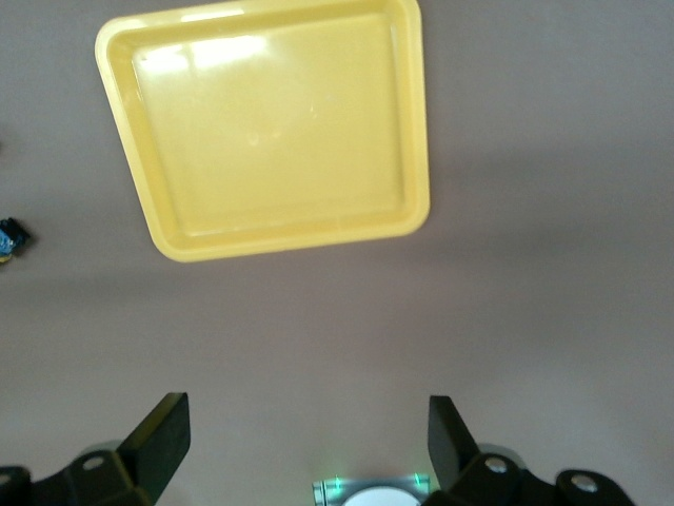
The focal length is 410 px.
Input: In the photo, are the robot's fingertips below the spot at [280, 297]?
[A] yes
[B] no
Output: [A] yes
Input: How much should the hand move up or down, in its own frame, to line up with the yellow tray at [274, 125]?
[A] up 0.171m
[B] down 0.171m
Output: [A] up 0.171m
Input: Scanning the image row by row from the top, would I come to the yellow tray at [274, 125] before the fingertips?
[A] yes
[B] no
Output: [A] yes
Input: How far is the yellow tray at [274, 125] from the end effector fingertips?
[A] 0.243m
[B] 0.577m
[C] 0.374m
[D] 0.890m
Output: [C] 0.374m
